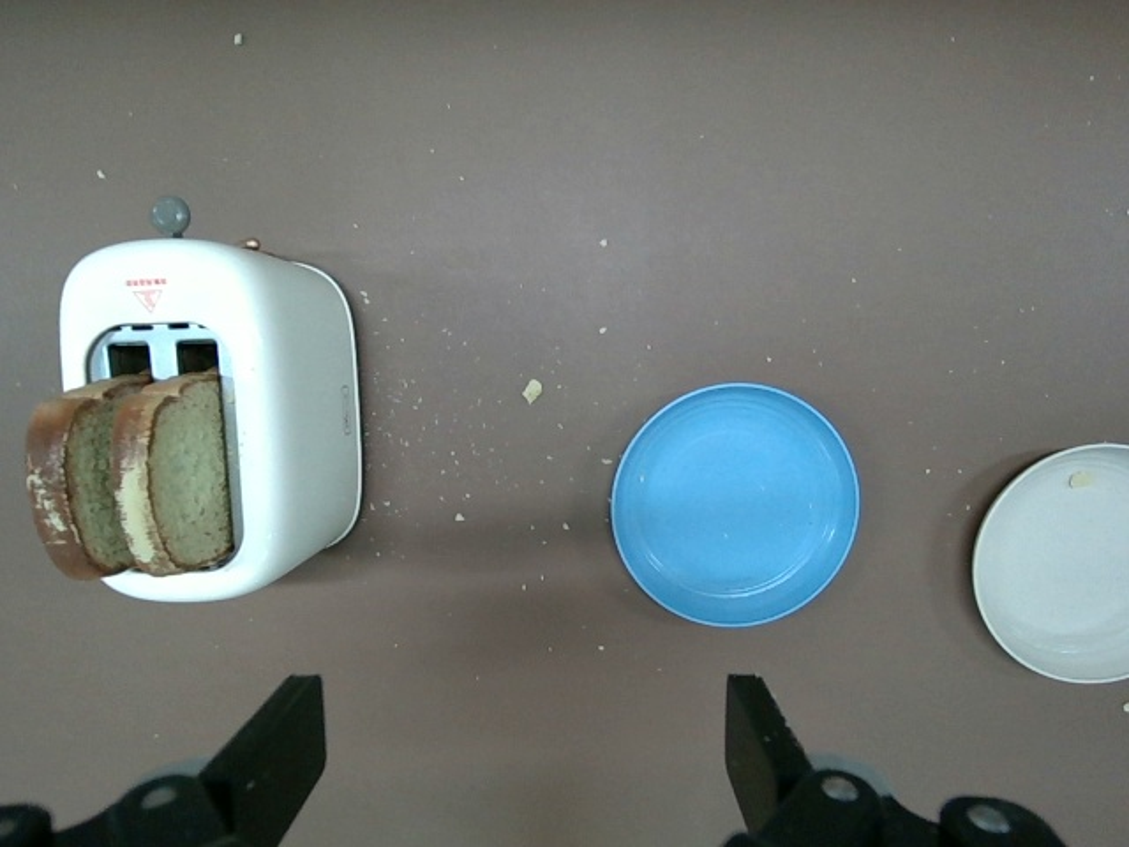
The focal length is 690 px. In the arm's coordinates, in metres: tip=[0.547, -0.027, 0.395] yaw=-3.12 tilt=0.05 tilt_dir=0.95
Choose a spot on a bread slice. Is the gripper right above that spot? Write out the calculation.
Bread slice: pixel (73, 424)
Spot straight below the gripper: (572, 444)
Gap right in the picture: about -0.247 m
Gap up in the picture: about 0.046 m
Picture right, in the arm's axes = (cos(yaw), sin(yaw)) = (cos(-3.12), sin(-3.12)) = (-1.000, -0.022)
Picture up, in the arm's axes = (-sin(yaw), cos(yaw)) = (0.022, -1.000)
Move = gap right * picture right + gap up * picture up = -0.247 * (-1.000, -0.022) + 0.046 * (0.022, -1.000) = (0.248, -0.041) m
New position = tip + move = (0.547, -0.027) + (0.248, -0.041) = (0.795, -0.068) m
Distance to move = sqrt(0.248^2 + (-0.041)^2) = 0.251 m
Lined up (within 0.02 m)? 0.251 >= 0.02, so no
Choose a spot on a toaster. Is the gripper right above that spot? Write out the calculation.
Toaster: pixel (166, 307)
Spot straight below the gripper: (572, 444)
Gap right in the picture: about -0.232 m
Gap up in the picture: about 0.108 m
Picture right, in the arm's axes = (cos(yaw), sin(yaw)) = (cos(-3.12), sin(-3.12)) = (-1.000, -0.022)
Picture up, in the arm's axes = (-sin(yaw), cos(yaw)) = (0.022, -1.000)
Move = gap right * picture right + gap up * picture up = -0.232 * (-1.000, -0.022) + 0.108 * (0.022, -1.000) = (0.234, -0.103) m
New position = tip + move = (0.547, -0.027) + (0.234, -0.103) = (0.781, -0.130) m
Distance to move = sqrt(0.234^2 + (-0.103)^2) = 0.256 m
Lined up (within 0.02 m)? 0.256 >= 0.02, so no
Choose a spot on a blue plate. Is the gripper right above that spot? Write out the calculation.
Blue plate: pixel (734, 493)
Spot straight below the gripper: (572, 444)
Gap right in the picture: about 0.133 m
Gap up in the picture: about -0.042 m
Picture right, in the arm's axes = (cos(yaw), sin(yaw)) = (cos(-3.12), sin(-3.12)) = (-1.000, -0.022)
Picture up, in the arm's axes = (-sin(yaw), cos(yaw)) = (0.022, -1.000)
Move = gap right * picture right + gap up * picture up = 0.133 * (-1.000, -0.022) + (-0.042) * (0.022, -1.000) = (-0.134, 0.039) m
New position = tip + move = (0.547, -0.027) + (-0.134, 0.039) = (0.413, 0.012) m
Distance to move = sqrt((-0.134)^2 + 0.039^2) = 0.140 m
Lined up (within 0.02 m)? 0.140 >= 0.02, so no
